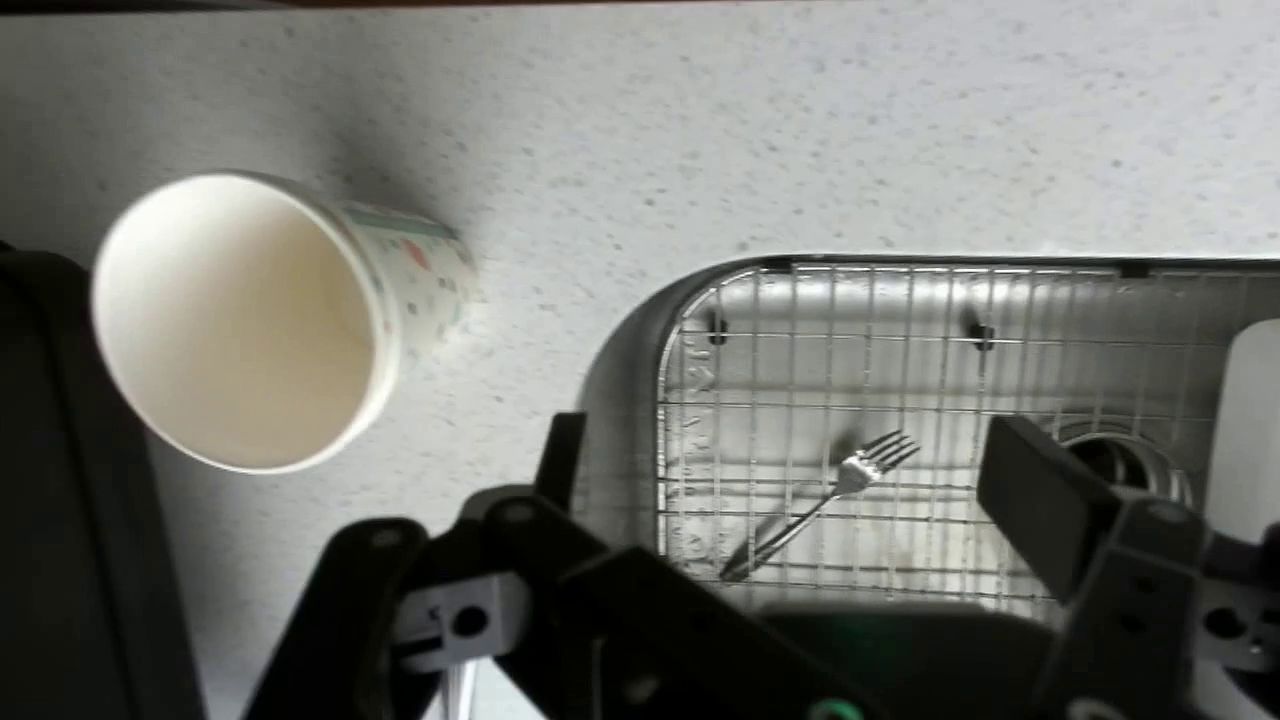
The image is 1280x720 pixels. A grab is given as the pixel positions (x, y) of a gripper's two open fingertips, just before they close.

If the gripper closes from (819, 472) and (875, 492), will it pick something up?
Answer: Yes

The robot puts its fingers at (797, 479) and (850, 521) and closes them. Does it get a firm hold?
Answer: Yes

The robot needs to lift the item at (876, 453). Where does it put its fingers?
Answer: [[811, 476], [863, 501]]

